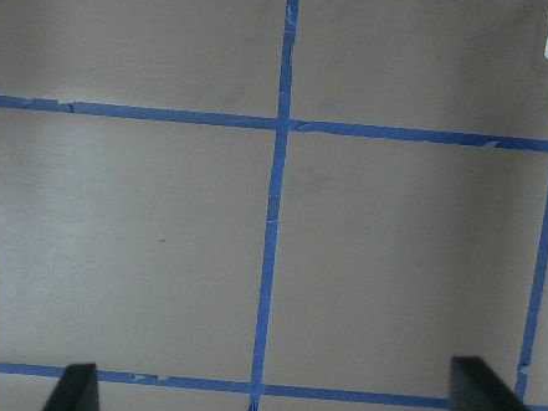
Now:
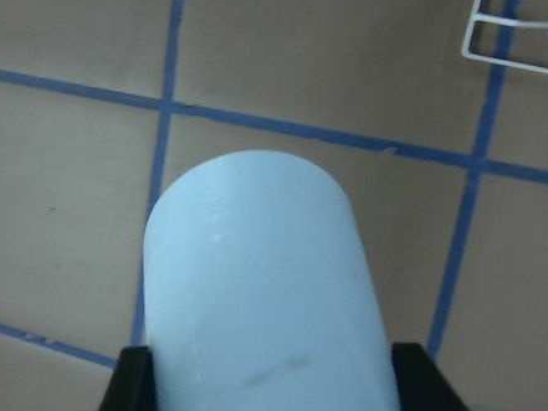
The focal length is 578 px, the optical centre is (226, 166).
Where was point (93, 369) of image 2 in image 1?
[213, 397]
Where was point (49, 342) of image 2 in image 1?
[162, 379]
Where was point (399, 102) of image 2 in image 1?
[496, 102]
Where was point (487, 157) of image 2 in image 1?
out of view
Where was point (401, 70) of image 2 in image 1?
[497, 74]
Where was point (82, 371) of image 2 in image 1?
[202, 402]
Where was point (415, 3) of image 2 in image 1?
[505, 16]
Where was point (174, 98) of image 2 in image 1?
[290, 117]
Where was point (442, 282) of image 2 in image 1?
[541, 252]
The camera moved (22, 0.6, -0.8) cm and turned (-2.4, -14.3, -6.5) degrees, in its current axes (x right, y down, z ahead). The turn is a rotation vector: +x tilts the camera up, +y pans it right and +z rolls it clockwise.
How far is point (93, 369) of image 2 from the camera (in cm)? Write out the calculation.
In image 1: (213, 397)
Lens distortion: small
Corrected for the turn = (213, 397) rotated by (2.4, 14.3, 6.5) degrees = (333, 379)
Disparity in x = 333 - 93 = 240 px
Pixels from centre = 333 - 226 = 107 px
Depth = (focal length · move right - pixels from centre · move ahead) / disparity = (578 · 22 - 107 · (-0.8)) / 240 = (12716 - (-85.6)) / 240 = 12801.6 / 240 = 53.3 cm
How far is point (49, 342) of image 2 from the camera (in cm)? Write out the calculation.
In image 1: (162, 379)
Lens distortion: small
Corrected for the turn = (162, 379) rotated by (2.4, 14.3, 6.5) degrees = (285, 351)
Disparity in x = 285 - 49 = 236 px
Pixels from centre = 285 - 226 = 59 px
Depth = (focal length · move right - pixels from centre · move ahead) / disparity = (578 · 22 - 59 · (-0.8)) / 236 = (12716 - (-47.2)) / 236 = 12763.2 / 236 = 54.1 cm
